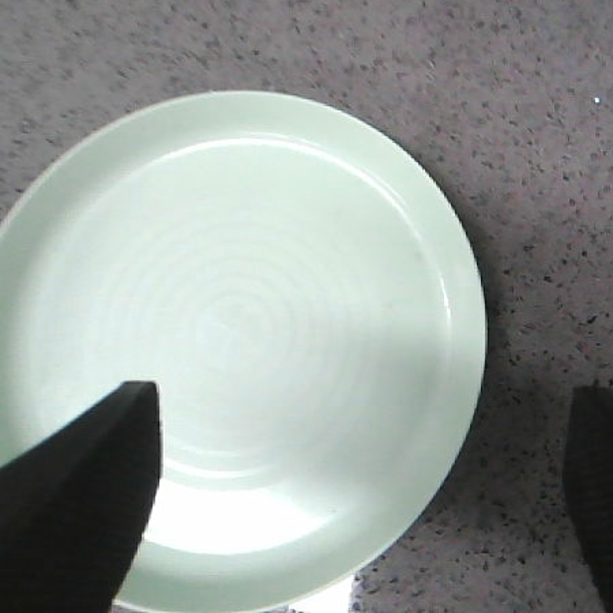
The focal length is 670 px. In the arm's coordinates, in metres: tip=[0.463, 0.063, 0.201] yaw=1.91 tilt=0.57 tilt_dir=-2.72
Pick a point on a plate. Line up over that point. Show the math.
Plate: pixel (222, 342)
Spot straight below the gripper: (381, 411)
Gap right in the image ≈ -0.062 m
Gap up in the image ≈ 0.025 m
Image right, in the arm's axes = (cos(yaw), sin(yaw)) = (cos(1.91), sin(1.91)) = (-0.333, 0.943)
Image up, in the arm's axes = (-sin(yaw), cos(yaw)) = (-0.943, -0.333)
Move = gap right · image right + gap up · image up = -0.062 · (-0.333, 0.943) + 0.025 · (-0.943, -0.333) = (-0.003, -0.067) m
Goal = tip + move = (0.463, 0.063) + (-0.003, -0.067) = (0.460, -0.004) m
Length of the move = √((-0.003)² + (-0.067)²) = 0.067 m
Already lined up (within 0.02 m)? 0.067 ≥ 0.02, so no
